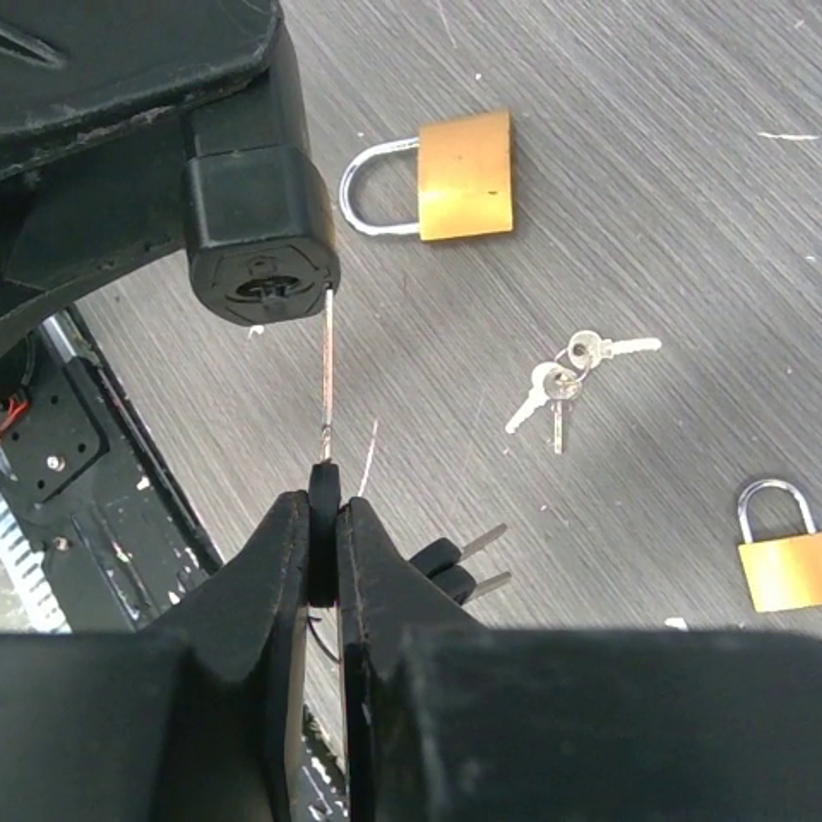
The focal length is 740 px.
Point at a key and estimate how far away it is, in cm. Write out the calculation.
Location: (588, 350)
Opposite edges: (567, 351), (658, 351)
Apparent span = 658 - 567 = 91 px
Actual span: about 4.3 cm
Depth = focal length * actual span / apparent span = 740 * 4.3 / 91 = 35.0 cm
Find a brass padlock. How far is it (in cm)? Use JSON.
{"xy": [790, 565], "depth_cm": 32.8}
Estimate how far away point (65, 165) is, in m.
0.179
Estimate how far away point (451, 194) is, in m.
0.394
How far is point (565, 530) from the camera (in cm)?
37.6
